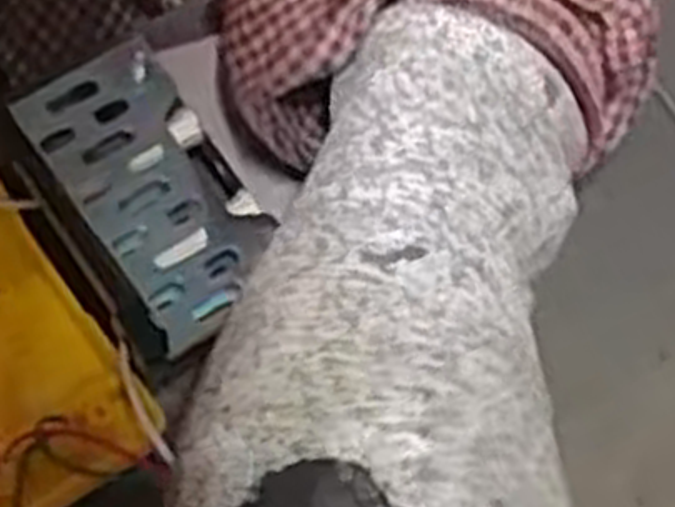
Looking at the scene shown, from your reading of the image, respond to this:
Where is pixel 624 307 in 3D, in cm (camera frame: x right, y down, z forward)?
(7.4, 1.4, 35.9)

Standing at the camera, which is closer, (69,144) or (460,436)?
(460,436)

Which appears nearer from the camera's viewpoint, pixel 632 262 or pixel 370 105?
pixel 370 105

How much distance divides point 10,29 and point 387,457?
13.98 inches

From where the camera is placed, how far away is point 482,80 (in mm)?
275

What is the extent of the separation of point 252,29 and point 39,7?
0.257m

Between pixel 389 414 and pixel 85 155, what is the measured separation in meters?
0.133

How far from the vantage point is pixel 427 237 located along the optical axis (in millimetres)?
252

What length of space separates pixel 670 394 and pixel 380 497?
0.159 meters

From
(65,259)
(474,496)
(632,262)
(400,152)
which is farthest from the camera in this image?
(632,262)

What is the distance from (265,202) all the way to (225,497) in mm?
112

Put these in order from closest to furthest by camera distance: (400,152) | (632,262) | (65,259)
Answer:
(400,152) < (65,259) < (632,262)

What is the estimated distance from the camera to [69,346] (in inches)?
13.15

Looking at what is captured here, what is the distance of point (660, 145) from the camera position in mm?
370

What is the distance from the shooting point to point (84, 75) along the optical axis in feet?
1.086

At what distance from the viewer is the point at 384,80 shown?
0.273m

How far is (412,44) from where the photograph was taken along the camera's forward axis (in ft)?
0.901

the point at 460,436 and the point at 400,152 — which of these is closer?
the point at 460,436

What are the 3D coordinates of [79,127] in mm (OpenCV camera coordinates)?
(-64, -31, 326)

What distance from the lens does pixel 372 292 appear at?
24.0 cm

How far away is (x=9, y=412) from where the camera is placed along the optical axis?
0.327m

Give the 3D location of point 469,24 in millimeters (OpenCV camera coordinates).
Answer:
(26, -46, 276)

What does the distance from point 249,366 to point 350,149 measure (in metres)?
0.053
